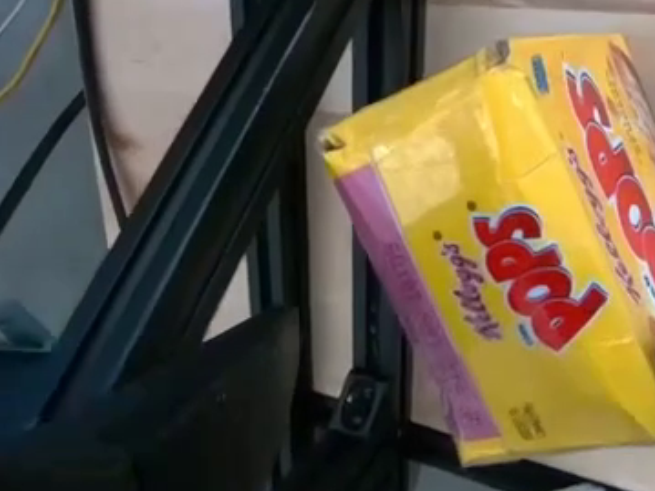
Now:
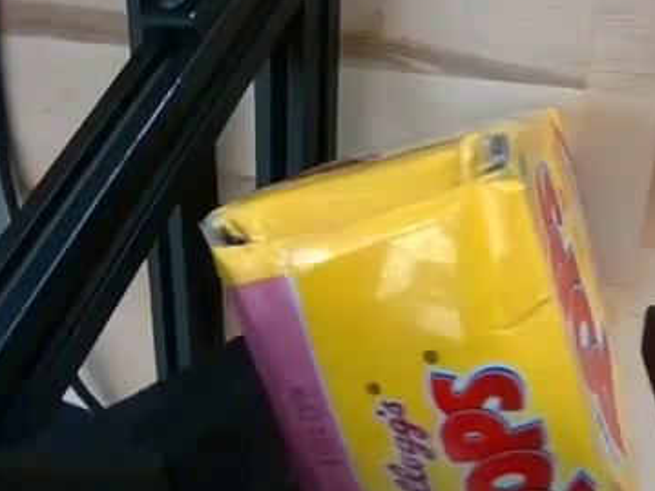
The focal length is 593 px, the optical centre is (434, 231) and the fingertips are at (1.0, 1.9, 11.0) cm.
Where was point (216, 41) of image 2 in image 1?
out of view
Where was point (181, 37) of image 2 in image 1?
out of view
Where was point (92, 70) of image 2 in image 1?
[182, 20]
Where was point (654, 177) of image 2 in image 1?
out of view
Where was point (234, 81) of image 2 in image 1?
[352, 13]
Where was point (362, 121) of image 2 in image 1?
[447, 53]
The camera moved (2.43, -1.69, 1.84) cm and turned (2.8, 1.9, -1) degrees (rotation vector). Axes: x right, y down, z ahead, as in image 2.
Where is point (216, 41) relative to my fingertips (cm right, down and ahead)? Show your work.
Same point in image 1: out of view, so can't triangulate
Depth: about 14.5 cm
Right of the camera = (x - centre x) * depth / focal length = (216 - 434) * 14.5 / 593 = -5.3 cm
Down from the camera = (y - centre y) * depth / focal length = (41 - 231) * 14.5 / 593 = -4.6 cm
Offset = (right, down, depth) - fingertips = (-5.3, -4.6, 14.5) - (1.0, 1.9, 11.0) = (-6.3, -6.5, 3.5) cm
Between the fingers? no
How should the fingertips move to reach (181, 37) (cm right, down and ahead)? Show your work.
Same point in image 1: out of view, so can't triangulate
Depth: about 14.3 cm
Right of the camera = (x - centre x) * depth / focal length = (181 - 434) * 14.3 / 593 = -6.1 cm
Down from the camera = (y - centre y) * depth / focal length = (37 - 231) * 14.3 / 593 = -4.7 cm
Offset = (right, down, depth) - fingertips = (-6.1, -4.7, 14.3) - (1.0, 1.9, 11.0) = (-7.1, -6.6, 3.3) cm
Between the fingers? no
